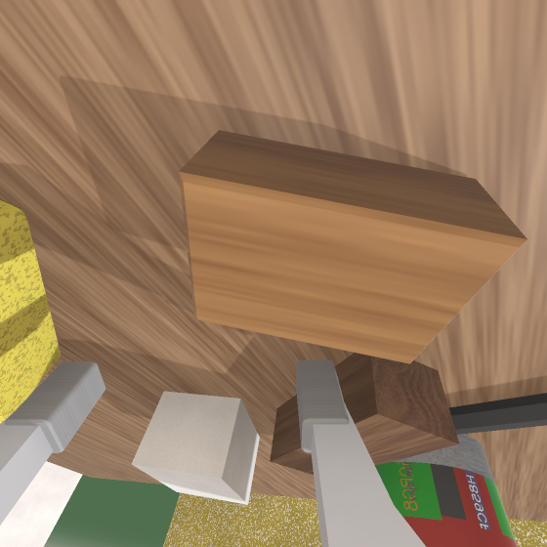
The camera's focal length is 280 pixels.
Is it the surface at (188, 532) or the block at (335, 244) that's farther from the camera? -> surface at (188, 532)
State how much farther from the camera the surface at (292, 519) is than the surface at (201, 394). Report lengths in cm. No need to be exact. Number only. -> 31
I need to know which of the surface at (164, 399) and the surface at (93, 333) is farther from the camera. -> surface at (164, 399)
